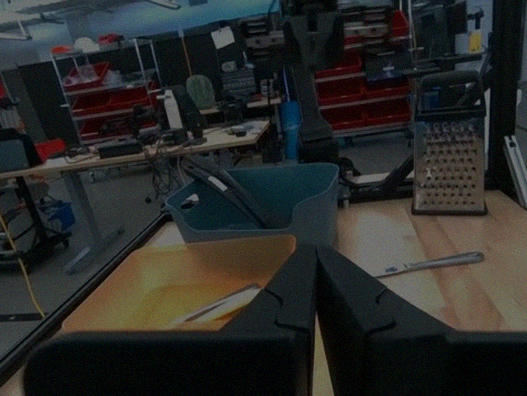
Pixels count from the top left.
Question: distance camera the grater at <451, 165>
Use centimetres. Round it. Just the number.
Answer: 63

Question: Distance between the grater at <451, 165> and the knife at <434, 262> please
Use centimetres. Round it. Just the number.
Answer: 22

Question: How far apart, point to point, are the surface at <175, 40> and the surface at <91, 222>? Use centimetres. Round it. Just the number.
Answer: 296

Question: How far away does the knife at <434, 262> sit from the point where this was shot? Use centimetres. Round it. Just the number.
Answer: 51

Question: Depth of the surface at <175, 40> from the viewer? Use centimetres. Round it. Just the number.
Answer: 494

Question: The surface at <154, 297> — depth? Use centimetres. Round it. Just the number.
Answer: 56

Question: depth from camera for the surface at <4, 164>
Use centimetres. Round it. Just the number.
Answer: 256

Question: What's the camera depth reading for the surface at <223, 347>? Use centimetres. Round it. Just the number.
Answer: 4

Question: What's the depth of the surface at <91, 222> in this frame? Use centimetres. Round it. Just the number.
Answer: 320

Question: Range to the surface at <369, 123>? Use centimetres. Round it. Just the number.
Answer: 453

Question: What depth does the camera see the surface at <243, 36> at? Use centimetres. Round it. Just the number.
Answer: 45

